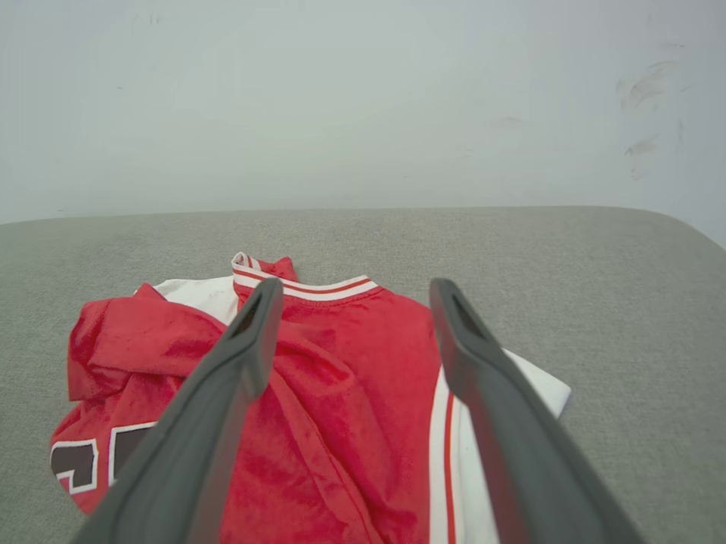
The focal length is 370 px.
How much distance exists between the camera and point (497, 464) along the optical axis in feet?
0.22

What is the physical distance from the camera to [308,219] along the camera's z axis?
47.6 centimetres

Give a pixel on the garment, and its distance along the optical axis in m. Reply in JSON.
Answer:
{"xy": [337, 408], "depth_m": 0.218}

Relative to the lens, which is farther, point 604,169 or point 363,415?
point 604,169

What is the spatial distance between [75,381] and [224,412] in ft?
0.69

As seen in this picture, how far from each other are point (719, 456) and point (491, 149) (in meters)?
0.51

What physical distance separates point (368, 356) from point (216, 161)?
0.55 metres

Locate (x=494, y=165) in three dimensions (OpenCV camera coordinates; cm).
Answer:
(22.2, -18.0, 62.6)

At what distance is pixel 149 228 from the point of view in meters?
0.48

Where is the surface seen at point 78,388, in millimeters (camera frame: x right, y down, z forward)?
(-173, 71, 214)

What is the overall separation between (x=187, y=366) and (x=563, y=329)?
0.889 feet

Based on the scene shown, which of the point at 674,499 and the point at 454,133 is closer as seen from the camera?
the point at 674,499

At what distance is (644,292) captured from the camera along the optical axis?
1.065 feet

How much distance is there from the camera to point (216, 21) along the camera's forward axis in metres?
0.54

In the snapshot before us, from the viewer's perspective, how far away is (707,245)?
0.40m

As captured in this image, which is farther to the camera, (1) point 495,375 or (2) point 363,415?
(2) point 363,415

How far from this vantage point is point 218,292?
0.34 meters

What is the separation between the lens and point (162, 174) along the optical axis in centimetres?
68.9
